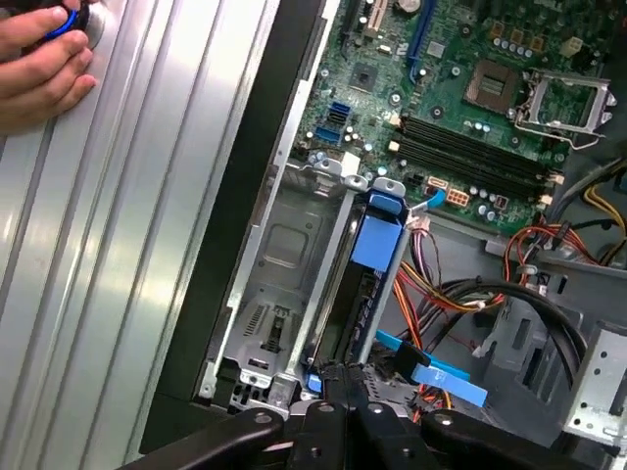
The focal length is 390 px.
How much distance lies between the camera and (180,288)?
36.6 centimetres

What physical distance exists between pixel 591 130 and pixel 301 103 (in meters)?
0.27

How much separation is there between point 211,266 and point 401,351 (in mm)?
99

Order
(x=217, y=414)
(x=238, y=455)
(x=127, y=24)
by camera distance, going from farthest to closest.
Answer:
(x=127, y=24) → (x=217, y=414) → (x=238, y=455)

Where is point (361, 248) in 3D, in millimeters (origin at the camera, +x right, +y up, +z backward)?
(26, -5, -209)

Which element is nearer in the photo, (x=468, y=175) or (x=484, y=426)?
(x=484, y=426)

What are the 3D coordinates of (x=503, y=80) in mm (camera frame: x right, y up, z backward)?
(166, 139, -336)

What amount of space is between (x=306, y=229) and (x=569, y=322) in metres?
0.22

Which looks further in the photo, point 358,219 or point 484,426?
point 358,219

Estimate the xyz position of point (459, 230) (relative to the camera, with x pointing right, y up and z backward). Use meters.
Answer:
(0.136, 0.008, -0.358)

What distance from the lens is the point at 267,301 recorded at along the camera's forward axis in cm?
35.6

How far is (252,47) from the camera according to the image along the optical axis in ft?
1.16

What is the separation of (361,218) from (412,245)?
0.14 m

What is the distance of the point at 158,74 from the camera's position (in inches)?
13.89

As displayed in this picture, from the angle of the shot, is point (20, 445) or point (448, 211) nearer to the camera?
point (448, 211)

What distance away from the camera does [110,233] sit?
1.187 ft

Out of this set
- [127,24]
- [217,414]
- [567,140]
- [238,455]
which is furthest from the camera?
[127,24]

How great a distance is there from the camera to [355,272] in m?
0.21

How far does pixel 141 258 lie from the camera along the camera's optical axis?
364 mm

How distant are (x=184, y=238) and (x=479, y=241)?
27.5cm

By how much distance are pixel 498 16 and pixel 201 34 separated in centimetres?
26.4

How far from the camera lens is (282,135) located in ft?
0.63

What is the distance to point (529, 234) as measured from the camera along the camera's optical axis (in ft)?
1.13
